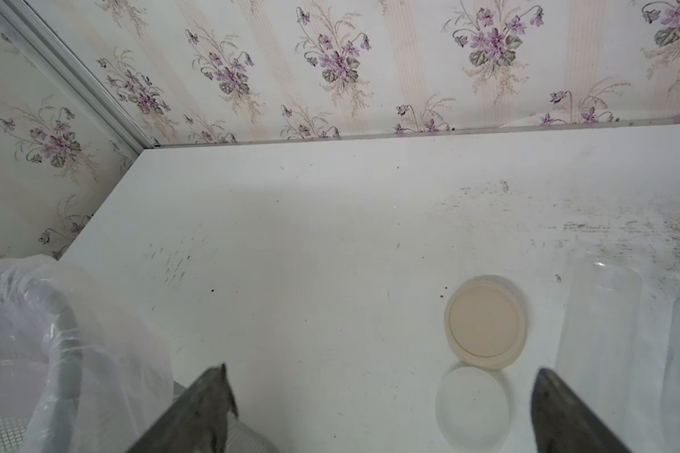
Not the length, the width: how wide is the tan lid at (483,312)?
8.1 cm

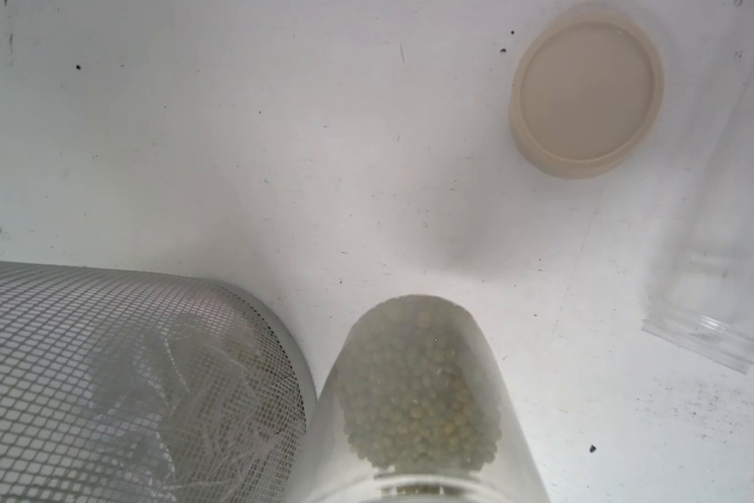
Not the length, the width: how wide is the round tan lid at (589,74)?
8.0 cm

